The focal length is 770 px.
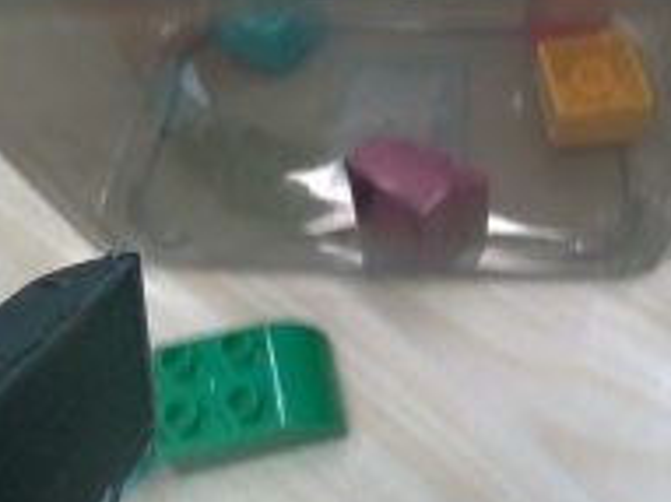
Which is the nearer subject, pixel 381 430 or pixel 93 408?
pixel 93 408

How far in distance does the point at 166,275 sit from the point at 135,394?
173 millimetres

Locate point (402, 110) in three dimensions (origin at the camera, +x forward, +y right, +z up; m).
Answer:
(0.167, 0.015, 0.031)

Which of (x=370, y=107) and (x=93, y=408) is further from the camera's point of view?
(x=370, y=107)

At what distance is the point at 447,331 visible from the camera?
9.10 inches

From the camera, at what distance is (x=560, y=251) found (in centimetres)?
21.7

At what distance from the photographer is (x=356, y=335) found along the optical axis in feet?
0.769

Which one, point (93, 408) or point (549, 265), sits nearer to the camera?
point (93, 408)

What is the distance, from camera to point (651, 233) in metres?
0.205

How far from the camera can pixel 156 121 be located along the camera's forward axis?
0.597 ft

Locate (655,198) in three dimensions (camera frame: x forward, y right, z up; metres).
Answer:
(0.189, 0.083, 0.014)

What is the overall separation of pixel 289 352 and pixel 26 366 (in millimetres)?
148

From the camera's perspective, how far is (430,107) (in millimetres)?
164

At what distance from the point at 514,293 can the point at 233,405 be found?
9.1cm

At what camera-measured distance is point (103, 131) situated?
0.618 feet

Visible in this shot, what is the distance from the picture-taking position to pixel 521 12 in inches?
4.95

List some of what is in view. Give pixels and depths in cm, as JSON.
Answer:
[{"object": "green brick", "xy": [244, 394], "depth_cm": 20.7}]

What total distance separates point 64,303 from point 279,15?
0.278 feet
